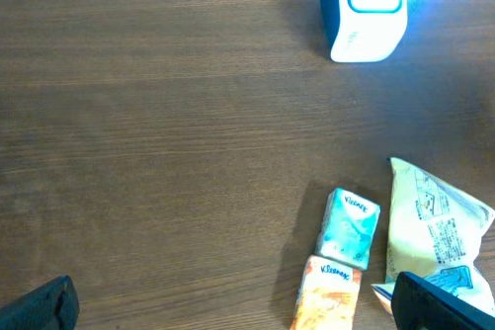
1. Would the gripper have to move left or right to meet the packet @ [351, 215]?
right
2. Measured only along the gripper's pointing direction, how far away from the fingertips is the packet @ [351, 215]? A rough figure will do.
0.21 metres
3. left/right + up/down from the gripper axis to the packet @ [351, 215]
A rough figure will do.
right by 0.12 metres / down by 0.11 metres
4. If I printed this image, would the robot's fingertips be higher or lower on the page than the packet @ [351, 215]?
lower
